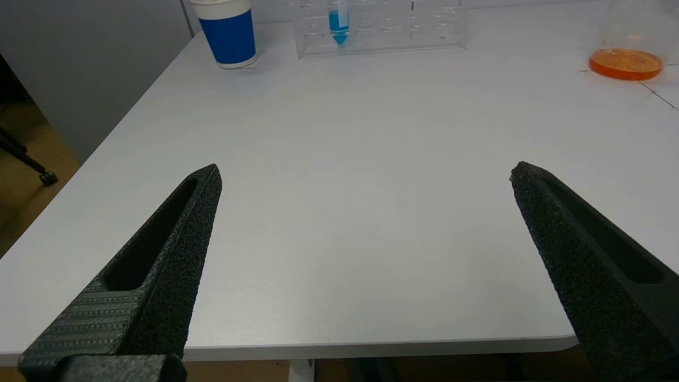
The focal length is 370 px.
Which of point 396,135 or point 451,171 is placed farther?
point 396,135

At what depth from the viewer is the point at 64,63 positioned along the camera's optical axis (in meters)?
0.799

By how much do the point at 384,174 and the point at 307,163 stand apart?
73 mm

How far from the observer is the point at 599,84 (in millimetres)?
406

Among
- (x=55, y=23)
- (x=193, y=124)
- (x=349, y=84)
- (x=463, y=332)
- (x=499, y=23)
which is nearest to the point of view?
(x=463, y=332)

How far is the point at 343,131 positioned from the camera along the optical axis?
37.8cm

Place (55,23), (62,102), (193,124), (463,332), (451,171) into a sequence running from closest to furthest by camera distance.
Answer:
1. (463,332)
2. (451,171)
3. (193,124)
4. (55,23)
5. (62,102)

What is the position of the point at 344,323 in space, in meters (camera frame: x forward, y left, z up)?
(0.226, -0.003, -0.080)

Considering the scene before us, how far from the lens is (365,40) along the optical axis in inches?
20.93

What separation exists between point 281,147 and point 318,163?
0.158ft

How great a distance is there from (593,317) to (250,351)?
193 millimetres

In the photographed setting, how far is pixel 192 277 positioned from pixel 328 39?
1.640 ft

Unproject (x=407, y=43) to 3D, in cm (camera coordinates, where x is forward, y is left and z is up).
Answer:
(52.6, -9.7, 21.1)

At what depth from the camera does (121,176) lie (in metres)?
0.353

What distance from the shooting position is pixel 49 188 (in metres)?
1.619

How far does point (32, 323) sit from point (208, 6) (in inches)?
15.06

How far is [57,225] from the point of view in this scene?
1.018 feet

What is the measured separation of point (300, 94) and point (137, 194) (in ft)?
0.700

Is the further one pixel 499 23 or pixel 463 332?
pixel 499 23

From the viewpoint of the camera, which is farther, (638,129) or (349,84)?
(349,84)

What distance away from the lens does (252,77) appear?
0.490 m

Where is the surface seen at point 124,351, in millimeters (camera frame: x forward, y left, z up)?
(66, 38, -29)

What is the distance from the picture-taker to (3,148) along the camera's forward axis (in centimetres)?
165.8
